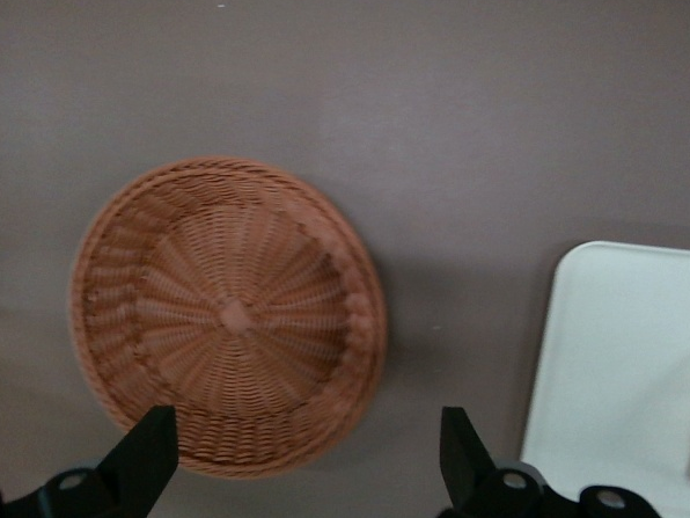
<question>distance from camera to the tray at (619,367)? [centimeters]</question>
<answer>Around 40.8 centimeters</answer>
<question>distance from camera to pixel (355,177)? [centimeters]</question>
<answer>Around 41.8 centimeters</answer>
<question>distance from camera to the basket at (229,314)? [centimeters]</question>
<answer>Around 43.6 centimeters</answer>
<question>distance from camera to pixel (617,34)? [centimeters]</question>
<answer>Around 37.6 centimeters</answer>
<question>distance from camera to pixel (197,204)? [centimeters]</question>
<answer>Around 42.4 centimeters</answer>
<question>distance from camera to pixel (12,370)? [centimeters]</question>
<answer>Around 49.3 centimeters</answer>
